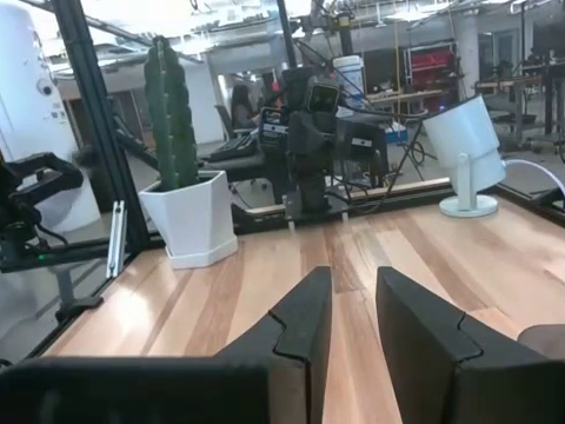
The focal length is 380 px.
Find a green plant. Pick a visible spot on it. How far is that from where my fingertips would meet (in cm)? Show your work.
Where the fingertips would meet: at (355, 279), depth ≈ 10.9 cm
Green plant: at (166, 90), depth ≈ 58.3 cm
Ahead = object depth - fingertip depth = 58.3 - 10.9 = 47.4 cm
Right of the fingertips ≈ -24.2 cm
Down from the fingertips ≈ -20.8 cm
Total distance = √(ahead² + right² + down²) = √(47.4² + (-24.2)² + (-20.8)²) = 57.1 cm
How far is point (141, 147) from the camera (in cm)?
71.3
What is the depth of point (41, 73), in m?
3.189
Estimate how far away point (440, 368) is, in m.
0.065
